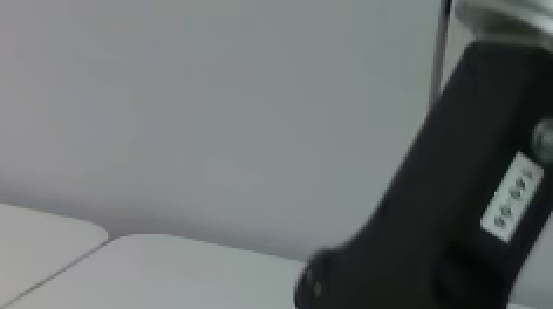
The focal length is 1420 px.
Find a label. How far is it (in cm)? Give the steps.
Location: (516, 188)
Endpoints: (492, 235), (533, 161)
Size in pixels = √((533 - 492)² + (235 - 161)²) = 85 px
Physical size ≈ 2.4 cm
Depth = focal length × physical size / size in pixels = 1420 × 2.4 / 85 = 40.1 cm
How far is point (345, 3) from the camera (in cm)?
83.7
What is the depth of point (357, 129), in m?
0.852
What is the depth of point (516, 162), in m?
0.410
